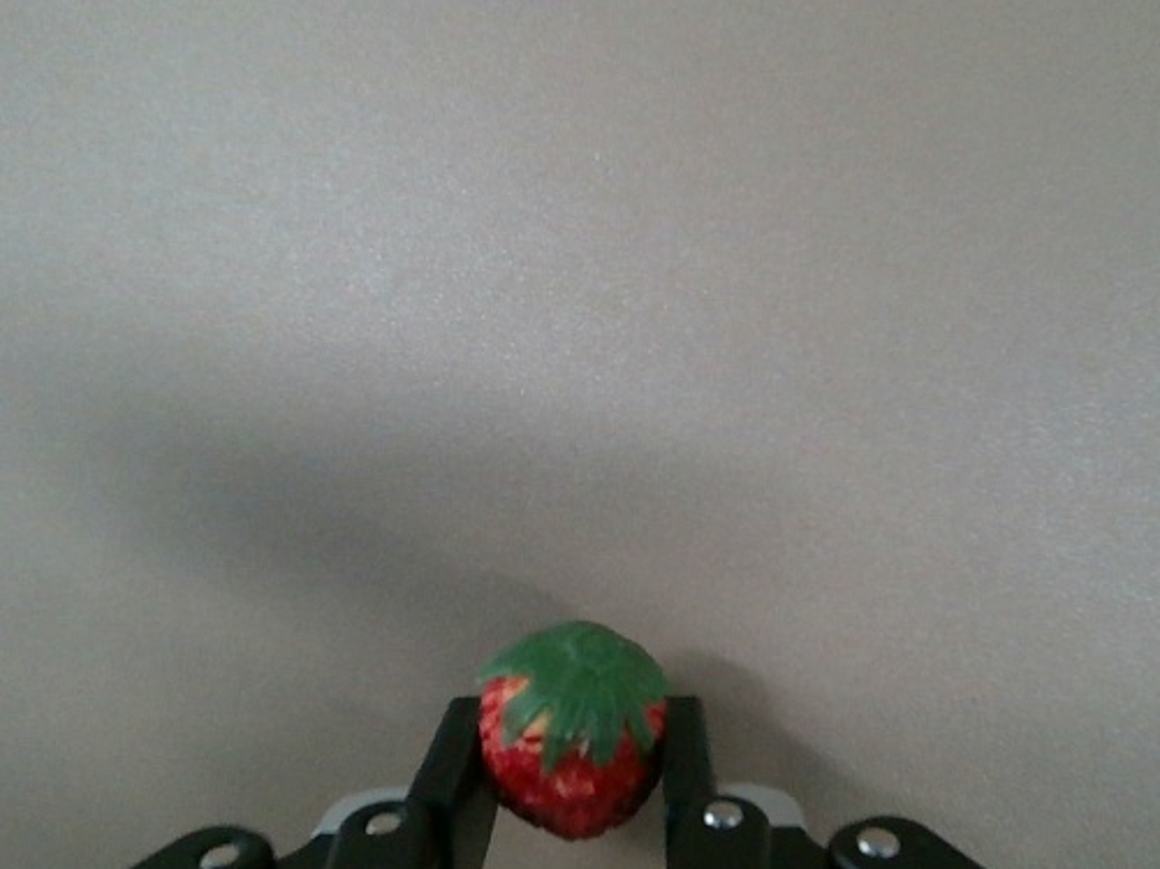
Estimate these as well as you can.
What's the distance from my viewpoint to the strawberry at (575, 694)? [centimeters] The depth is 13.6 centimeters.
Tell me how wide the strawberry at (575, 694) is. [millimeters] I'd put it at 28 millimeters.
